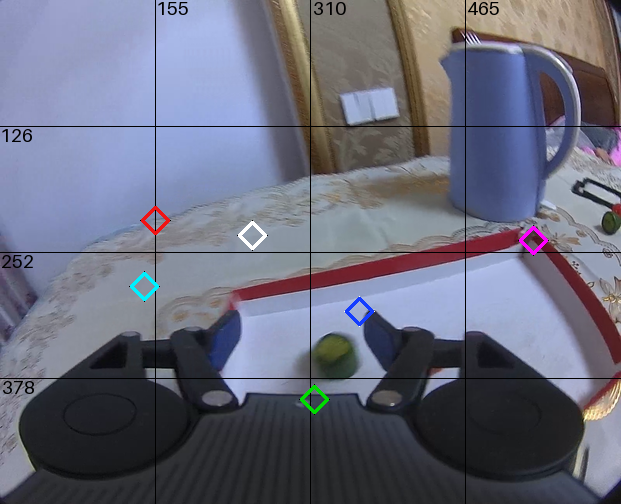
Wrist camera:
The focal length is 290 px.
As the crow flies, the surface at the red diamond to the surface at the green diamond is 26 inches.
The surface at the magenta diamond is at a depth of 9 inches.
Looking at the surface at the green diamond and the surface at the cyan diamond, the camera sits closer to the surface at the green diamond.
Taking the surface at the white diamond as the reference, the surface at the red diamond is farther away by 7 inches.
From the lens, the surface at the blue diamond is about 10 inches away.
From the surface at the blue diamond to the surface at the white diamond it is 9 inches.
